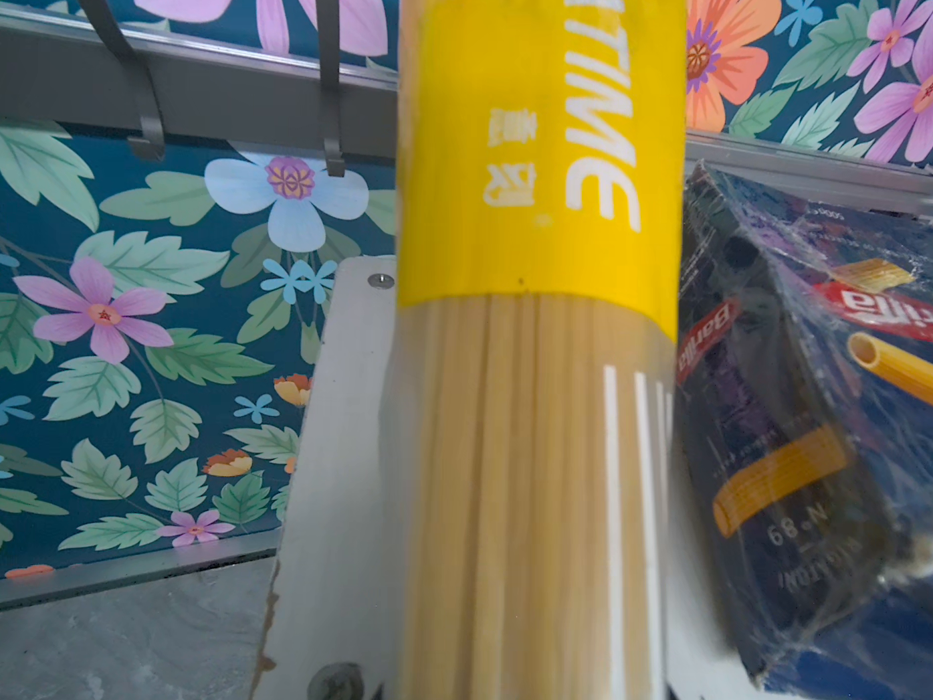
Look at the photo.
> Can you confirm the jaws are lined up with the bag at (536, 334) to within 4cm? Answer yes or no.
No.
